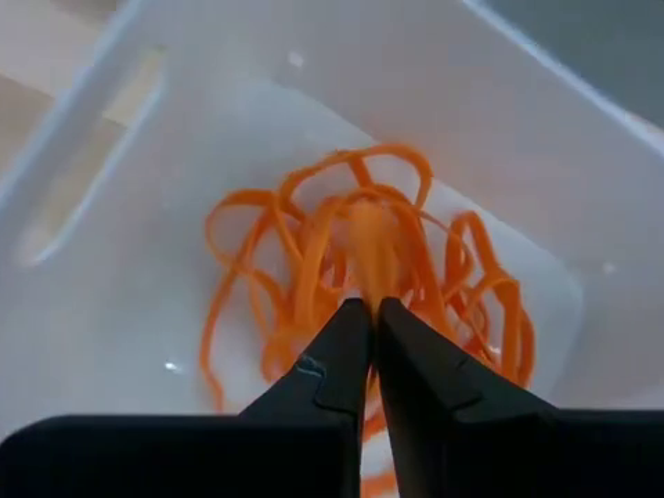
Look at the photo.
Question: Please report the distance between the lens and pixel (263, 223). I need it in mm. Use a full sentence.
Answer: From the lens, pixel (263, 223) is about 160 millimetres away.

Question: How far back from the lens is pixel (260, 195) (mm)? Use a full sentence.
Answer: From the look of it, pixel (260, 195) is 161 millimetres from the camera.

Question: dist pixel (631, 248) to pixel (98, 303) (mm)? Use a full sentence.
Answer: Pixel (631, 248) and pixel (98, 303) are 186 millimetres apart.

